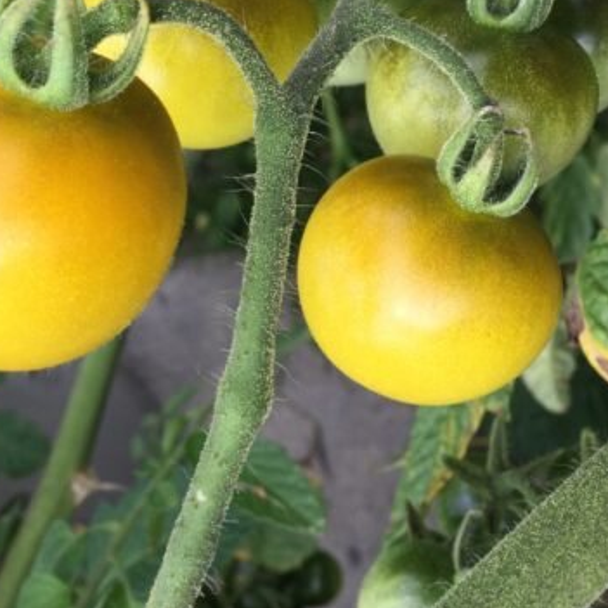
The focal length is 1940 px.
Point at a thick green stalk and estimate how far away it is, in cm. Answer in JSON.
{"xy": [45, 494], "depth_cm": 37.0}
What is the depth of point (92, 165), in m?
0.209
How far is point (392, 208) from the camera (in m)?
0.225
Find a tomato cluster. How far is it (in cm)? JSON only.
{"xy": [122, 175], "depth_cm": 21.0}
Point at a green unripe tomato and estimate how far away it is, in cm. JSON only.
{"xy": [504, 73], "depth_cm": 23.7}
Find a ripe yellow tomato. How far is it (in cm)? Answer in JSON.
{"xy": [14, 215], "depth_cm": 20.7}
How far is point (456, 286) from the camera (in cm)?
22.2
